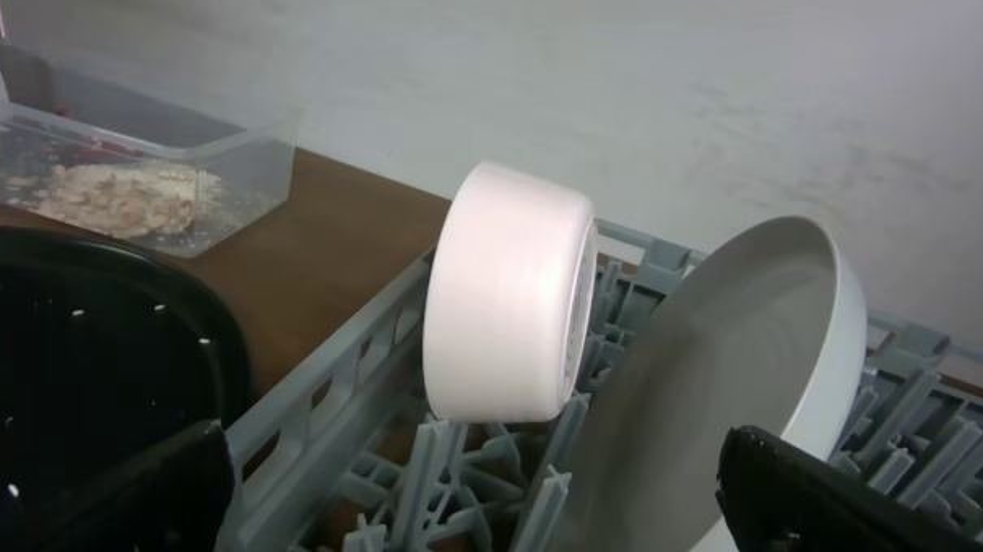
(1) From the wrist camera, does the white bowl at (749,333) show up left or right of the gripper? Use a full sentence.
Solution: Horizontally, the white bowl is offset from the gripper to the right.
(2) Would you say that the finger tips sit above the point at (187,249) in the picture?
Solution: No.
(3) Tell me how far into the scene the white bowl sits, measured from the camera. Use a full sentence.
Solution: The distance from the camera to the white bowl comes out to 244 mm.
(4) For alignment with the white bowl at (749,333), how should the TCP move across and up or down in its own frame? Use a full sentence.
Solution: In the gripper's frame, pointing the fingers straight at the white bowl at (749,333) calls for a shift of 126 mm to the right and 62 mm down.
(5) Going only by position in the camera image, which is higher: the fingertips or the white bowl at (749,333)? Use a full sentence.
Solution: The white bowl at (749,333) is higher in the camera image.
